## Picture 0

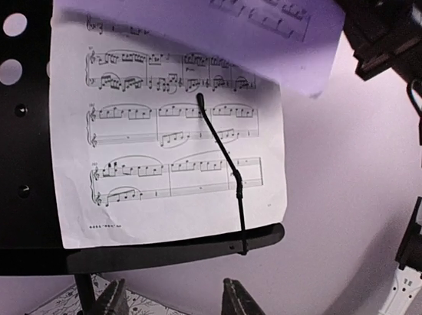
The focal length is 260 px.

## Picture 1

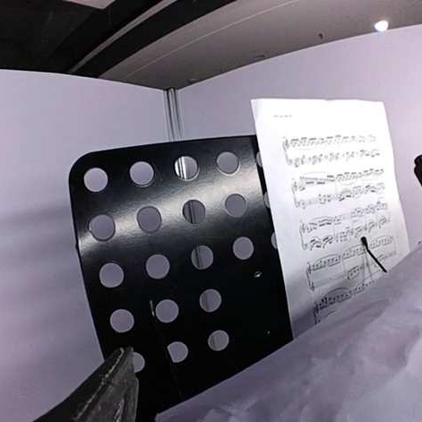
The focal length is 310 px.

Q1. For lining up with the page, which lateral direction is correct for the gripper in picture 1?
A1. Right.

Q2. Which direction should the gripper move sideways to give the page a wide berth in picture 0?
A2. Right.

